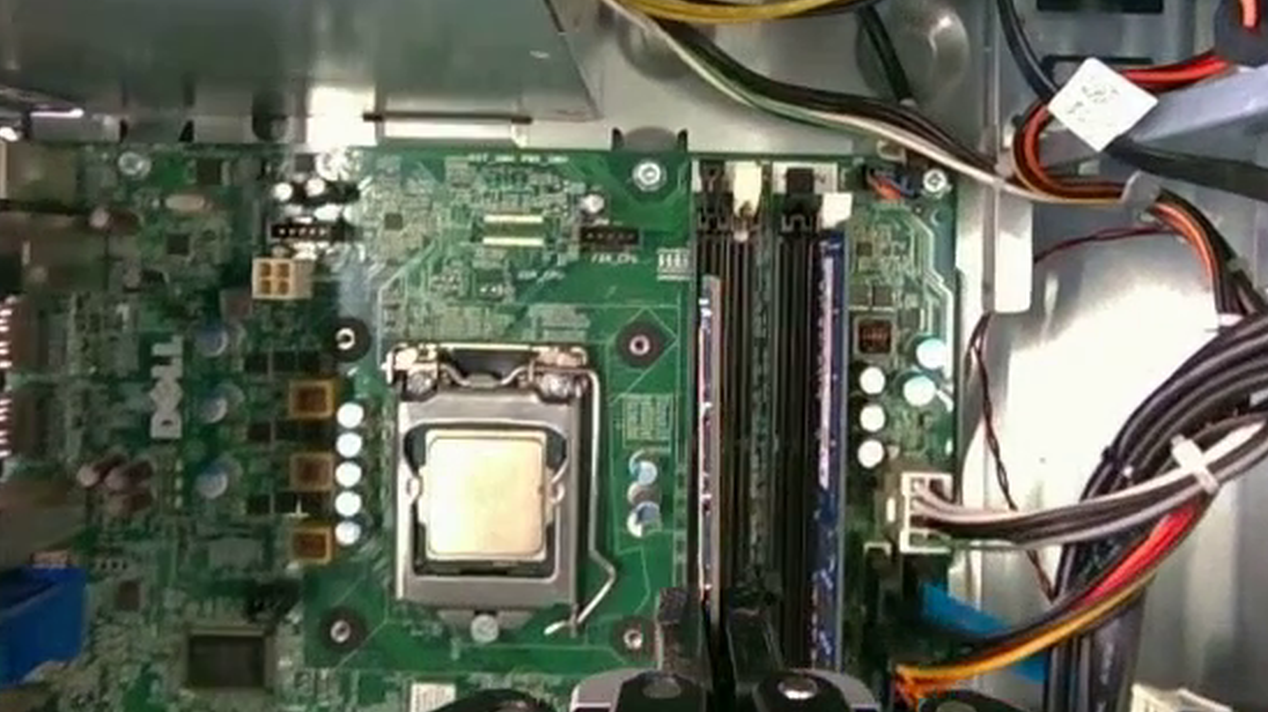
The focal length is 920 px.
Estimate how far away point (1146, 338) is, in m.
0.250
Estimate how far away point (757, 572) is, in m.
0.228
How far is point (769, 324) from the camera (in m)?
0.230
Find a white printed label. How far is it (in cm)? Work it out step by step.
Pixel: (1100, 105)
Edge pixels: (1072, 79), (1128, 128)
Apparent size = √((1128 - 1072)² + (128 - 79)²) = 74 px
Real size ≈ 1.3 cm
Depth = focal length · real size / apparent size = 920 · 1.3 / 74 = 16.2 cm
